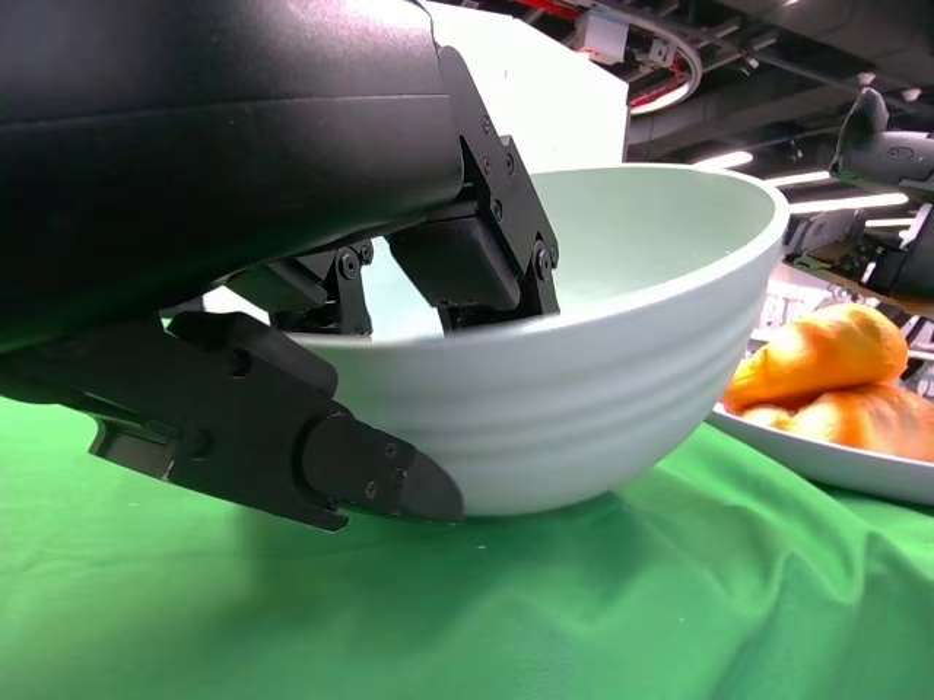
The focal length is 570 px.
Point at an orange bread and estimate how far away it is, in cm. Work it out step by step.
Location: (844, 346)
Edge pixels: (800, 321), (821, 394)
Size in the image = √((821 - 800)² + (394 - 321)²) = 76 px
True size ≈ 4.2 cm
Distance = focal length × true size / size in the image = 570 × 4.2 / 76 = 31.5 cm
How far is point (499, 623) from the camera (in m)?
0.145
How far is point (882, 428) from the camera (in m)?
0.284
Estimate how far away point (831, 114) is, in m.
5.289
